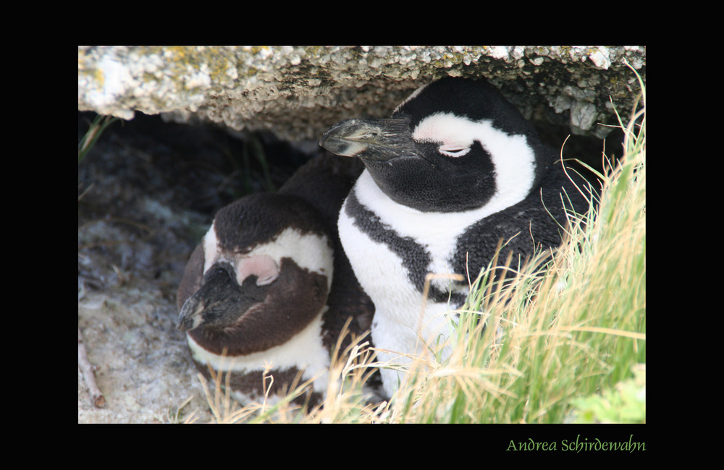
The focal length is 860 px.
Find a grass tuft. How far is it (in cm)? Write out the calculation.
Location: (531, 329)
Edge pixels: (220, 419), (643, 253)
Span in the image = sqrt((643 - 220)^2 + (419 - 253)^2) = 454 px
Actual span ≈ 26.1 cm
Depth = focal length * actual span / span in the image = 860 * 26.1 / 454 = 49.4 cm
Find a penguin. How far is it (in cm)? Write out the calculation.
Location: (444, 205)
Edge pixels: (385, 392), (498, 92)
Span in the image = sqrt((498 - 385)^2 + (392 - 92)^2) = 321 px
Actual span ≈ 22.2 cm
Depth = focal length * actual span / span in the image = 860 * 22.2 / 321 = 59.5 cm
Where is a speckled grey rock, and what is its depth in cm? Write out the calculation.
Location: (347, 81)
Edge pixels: (78, 85), (643, 77)
Span in the image = sqrt((643 - 78)^2 + (85 - 77)^2) = 565 px
Actual span ≈ 39.9 cm
Depth = focal length * actual span / span in the image = 860 * 39.9 / 565 = 60.7 cm
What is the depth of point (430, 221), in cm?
60.2
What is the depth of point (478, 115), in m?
0.593
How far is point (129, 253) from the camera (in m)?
0.856
